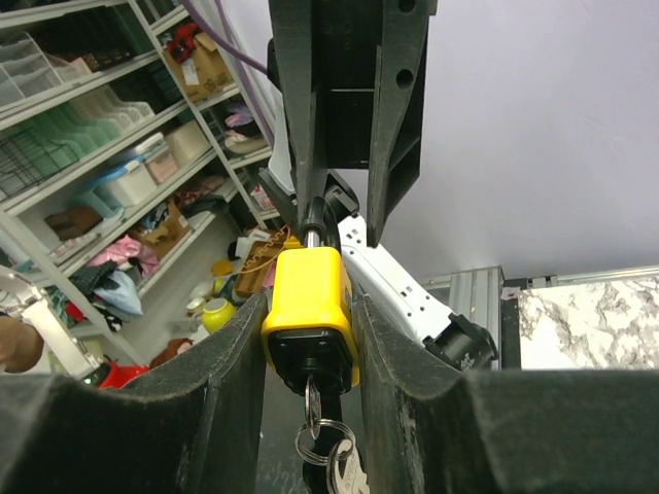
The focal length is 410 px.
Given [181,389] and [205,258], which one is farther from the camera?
[205,258]

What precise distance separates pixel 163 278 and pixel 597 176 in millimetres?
2374

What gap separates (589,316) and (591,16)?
0.41 m

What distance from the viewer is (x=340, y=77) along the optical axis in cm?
22.3

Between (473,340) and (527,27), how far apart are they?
0.42 m

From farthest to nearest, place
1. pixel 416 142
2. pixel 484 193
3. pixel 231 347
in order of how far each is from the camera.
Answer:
1. pixel 484 193
2. pixel 416 142
3. pixel 231 347

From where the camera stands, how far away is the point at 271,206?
2568mm

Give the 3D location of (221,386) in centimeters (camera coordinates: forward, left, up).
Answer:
(7.8, 2.1, -2.7)

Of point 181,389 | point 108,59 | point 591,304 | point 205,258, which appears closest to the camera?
point 181,389

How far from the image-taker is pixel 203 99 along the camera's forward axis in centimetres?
226.4

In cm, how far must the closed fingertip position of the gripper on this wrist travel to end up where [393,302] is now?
37.7

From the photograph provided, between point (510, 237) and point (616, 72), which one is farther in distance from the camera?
point (510, 237)

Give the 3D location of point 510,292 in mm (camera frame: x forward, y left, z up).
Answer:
(728, -322, -79)

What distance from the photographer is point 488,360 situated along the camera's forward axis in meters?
0.52

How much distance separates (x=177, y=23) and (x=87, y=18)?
1.518 ft

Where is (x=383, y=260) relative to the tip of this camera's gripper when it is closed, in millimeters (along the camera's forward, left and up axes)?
(386, -74, 4)

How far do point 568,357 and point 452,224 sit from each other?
0.967ft

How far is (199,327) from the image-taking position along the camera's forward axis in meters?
2.17

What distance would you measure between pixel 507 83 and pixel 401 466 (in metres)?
0.63

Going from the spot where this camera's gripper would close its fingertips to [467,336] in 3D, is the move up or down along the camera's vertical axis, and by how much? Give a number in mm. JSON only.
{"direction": "down", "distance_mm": 89}

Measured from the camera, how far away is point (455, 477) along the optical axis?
4.7 cm

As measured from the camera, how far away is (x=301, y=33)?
198mm

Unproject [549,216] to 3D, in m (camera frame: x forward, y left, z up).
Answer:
(0.682, -0.369, 0.055)

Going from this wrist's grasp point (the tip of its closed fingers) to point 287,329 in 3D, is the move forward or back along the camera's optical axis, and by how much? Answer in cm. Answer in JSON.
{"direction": "back", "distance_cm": 2.7}

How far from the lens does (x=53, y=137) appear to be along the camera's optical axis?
1.87 metres

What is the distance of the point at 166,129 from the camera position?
8.009 ft

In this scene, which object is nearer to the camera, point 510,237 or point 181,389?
point 181,389
